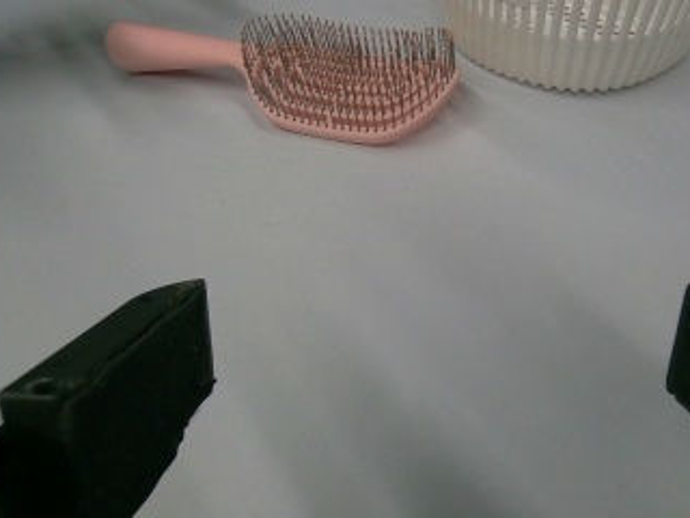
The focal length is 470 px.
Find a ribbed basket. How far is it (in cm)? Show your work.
Pixel: (591, 46)
Opposite edges: (458, 46), (688, 46)
Apparent size = 688 - 458 = 230 px
Physical size ≈ 11.9 cm
Distance = focal length * physical size / apparent size = 470 * 11.9 / 230 = 24.3 cm
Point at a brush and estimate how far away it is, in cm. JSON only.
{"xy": [352, 83], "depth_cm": 25.6}
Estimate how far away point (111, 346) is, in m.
0.068
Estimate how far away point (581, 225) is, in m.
0.197
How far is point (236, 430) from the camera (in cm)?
16.0
